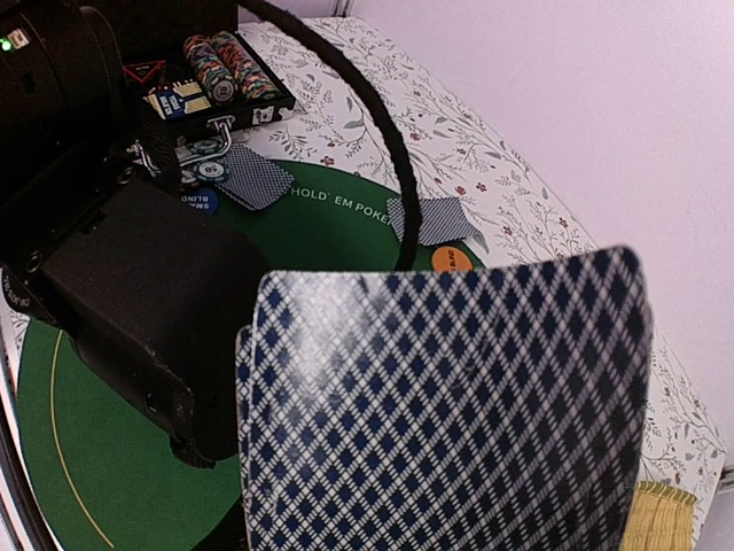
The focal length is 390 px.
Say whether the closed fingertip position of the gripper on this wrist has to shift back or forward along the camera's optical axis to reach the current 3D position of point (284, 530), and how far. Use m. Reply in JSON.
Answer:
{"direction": "back", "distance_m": 0.040}

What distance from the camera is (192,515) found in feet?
0.733

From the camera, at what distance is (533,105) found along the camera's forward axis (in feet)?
1.745

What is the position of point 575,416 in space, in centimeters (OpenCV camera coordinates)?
(2.9, 2.0, 4.8)

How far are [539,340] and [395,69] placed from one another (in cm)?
68.4

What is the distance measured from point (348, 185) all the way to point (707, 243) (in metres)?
0.486

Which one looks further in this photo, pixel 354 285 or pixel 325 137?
pixel 325 137

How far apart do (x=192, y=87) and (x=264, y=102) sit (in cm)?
9.9

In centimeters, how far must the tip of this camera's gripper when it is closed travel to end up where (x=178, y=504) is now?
22.3

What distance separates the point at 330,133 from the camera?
18.74 inches

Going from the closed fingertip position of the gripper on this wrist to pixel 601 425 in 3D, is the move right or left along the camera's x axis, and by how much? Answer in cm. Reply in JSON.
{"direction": "right", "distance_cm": 3.2}

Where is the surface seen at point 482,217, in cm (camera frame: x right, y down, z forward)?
(14.3, -7.1, 47.7)

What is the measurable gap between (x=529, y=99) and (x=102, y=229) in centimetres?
61.1

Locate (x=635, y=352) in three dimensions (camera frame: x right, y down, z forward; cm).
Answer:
(3.8, 1.1, 4.6)

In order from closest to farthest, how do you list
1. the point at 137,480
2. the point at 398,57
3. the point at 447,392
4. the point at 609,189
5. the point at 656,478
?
the point at 447,392
the point at 137,480
the point at 656,478
the point at 609,189
the point at 398,57

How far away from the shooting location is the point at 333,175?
0.434 metres

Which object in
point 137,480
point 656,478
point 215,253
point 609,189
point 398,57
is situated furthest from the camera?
point 398,57

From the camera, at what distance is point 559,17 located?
43.4cm

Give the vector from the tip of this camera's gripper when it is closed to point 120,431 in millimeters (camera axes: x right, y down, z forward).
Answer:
(-189, 67, 144)

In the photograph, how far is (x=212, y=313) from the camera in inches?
3.00

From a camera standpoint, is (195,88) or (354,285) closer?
(354,285)

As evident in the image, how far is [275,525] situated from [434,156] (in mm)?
512

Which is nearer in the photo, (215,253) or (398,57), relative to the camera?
(215,253)

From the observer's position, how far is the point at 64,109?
0.266 feet

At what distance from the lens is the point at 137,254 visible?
77mm

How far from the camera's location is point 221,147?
0.397 metres

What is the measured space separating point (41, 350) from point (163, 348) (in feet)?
0.967
